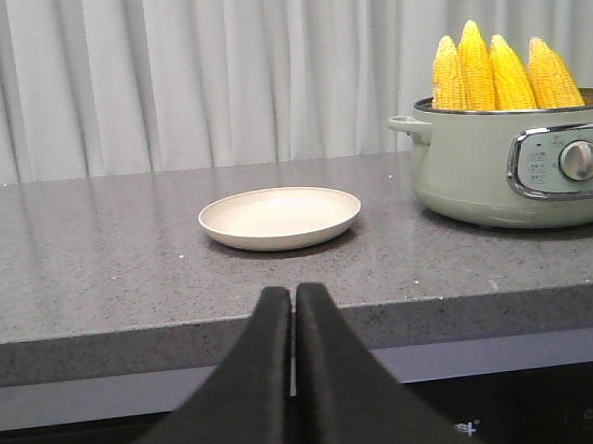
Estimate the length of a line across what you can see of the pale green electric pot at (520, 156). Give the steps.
Real size ≈ 12.0 cm
Edge pixels: (517, 111), (525, 227)
Size in pixels = √((525 − 517)² + (227 − 111)²) = 116 px
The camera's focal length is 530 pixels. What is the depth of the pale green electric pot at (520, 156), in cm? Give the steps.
Distance from the camera = focal length × real size ÷ size in pixels = 530 × 12.0 ÷ 116 = 54.8 cm
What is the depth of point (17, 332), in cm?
45.2
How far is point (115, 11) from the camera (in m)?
0.976
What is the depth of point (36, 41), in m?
0.981
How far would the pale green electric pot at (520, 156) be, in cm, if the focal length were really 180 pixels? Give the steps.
Distance from the camera = focal length × real size ÷ size in pixels = 180 × 12.0 ÷ 116 = 18.6 cm
